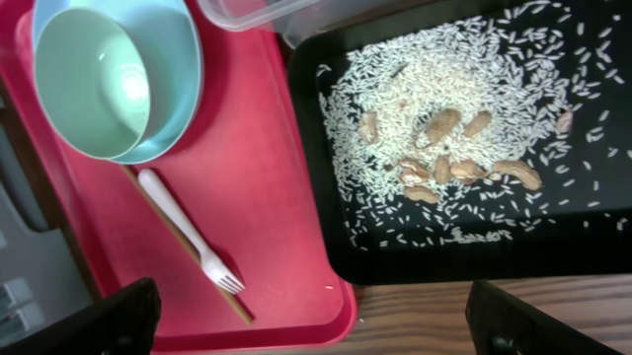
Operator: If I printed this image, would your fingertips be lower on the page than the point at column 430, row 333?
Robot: No.
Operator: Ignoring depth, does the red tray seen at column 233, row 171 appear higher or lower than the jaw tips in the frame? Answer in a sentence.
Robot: The red tray seen at column 233, row 171 is higher in the frame.
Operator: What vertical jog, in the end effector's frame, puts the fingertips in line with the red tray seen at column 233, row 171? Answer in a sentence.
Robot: The TCP, moving up or down in the gripper's frame to center on the red tray seen at column 233, row 171, needs to go 48 millimetres down.
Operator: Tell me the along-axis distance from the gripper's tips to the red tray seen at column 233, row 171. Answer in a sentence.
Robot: The fingertips would come level with the red tray seen at column 233, row 171 after a forward move of 201 millimetres.
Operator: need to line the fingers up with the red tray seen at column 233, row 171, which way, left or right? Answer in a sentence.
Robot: Measured against the claw, the red tray seen at column 233, row 171 lies left.
